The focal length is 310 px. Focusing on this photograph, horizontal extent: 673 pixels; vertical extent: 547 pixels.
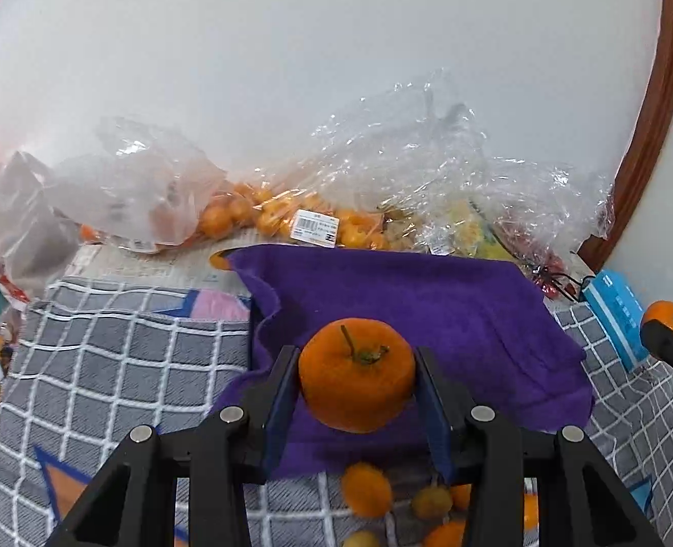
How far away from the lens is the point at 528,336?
12.21 inches

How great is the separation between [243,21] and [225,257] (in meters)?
0.294

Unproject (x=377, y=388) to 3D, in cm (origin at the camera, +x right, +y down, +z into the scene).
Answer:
(1.2, 3.5, 9.2)

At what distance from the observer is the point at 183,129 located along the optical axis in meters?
0.355

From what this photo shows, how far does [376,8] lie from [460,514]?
0.522m

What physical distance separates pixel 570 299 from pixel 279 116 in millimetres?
495

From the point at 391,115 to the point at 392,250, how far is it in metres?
0.163

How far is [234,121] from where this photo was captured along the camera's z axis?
36.2 cm

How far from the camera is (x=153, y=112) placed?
1.084ft

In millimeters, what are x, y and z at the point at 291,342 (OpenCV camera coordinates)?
(-40, 60, 269)

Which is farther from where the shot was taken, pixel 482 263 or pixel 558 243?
pixel 558 243

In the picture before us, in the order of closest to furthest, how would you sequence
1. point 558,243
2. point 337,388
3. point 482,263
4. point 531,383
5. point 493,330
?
point 337,388, point 531,383, point 493,330, point 482,263, point 558,243

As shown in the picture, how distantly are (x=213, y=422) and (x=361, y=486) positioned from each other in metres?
0.141

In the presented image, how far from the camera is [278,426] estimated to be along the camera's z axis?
7.7 centimetres

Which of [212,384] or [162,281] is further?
[162,281]

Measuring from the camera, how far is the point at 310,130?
380mm

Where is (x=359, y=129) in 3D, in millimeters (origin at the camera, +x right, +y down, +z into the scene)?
(25, -168, 339)

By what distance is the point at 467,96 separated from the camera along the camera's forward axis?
0.366 meters

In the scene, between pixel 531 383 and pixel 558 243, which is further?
pixel 558 243

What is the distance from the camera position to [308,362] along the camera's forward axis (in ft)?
0.332

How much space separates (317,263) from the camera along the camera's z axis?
1.063 ft

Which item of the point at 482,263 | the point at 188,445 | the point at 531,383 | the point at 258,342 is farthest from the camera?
the point at 482,263

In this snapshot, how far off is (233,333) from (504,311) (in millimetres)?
306
